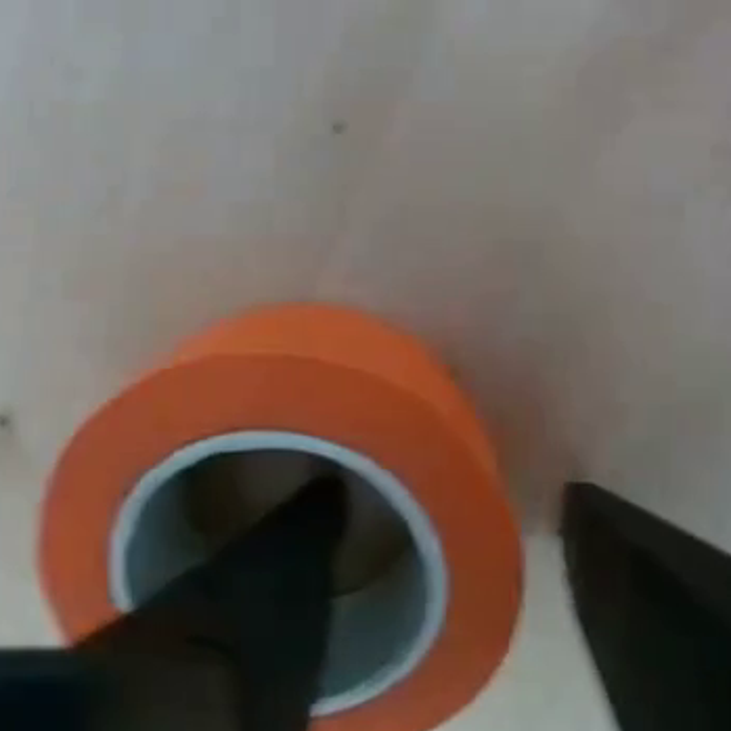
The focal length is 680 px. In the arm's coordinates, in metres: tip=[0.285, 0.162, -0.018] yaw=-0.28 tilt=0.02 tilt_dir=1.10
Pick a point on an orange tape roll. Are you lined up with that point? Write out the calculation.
Orange tape roll: at (478, 556)
Going straight down, the gripper lands at: (443, 502)
Error right in the image ~ 0.001 m
Error up in the image ~ 0.011 m, after correcting for the viewing angle (in raw pixels, the point is below the landing spot)
Image right, in the arm's axes = (cos(yaw), sin(yaw)) = (cos(-0.28), sin(-0.28)) = (0.961, -0.276)
Image up, in the arm's axes = (-sin(yaw), cos(yaw)) = (0.276, 0.961)
Move = error right * image right + error up * image up = 0.001 * (0.961, -0.276) + 0.011 * (0.276, 0.961) = (0.004, 0.010) m
Goal = tip + move = (0.285, 0.162) + (0.004, 0.010) = (0.289, 0.172) m
Distance to move = sqrt(0.004**2 + 0.010**2) = 0.011 m
Lined up (within 0.02 m)? 0.011 < 0.02, so yes
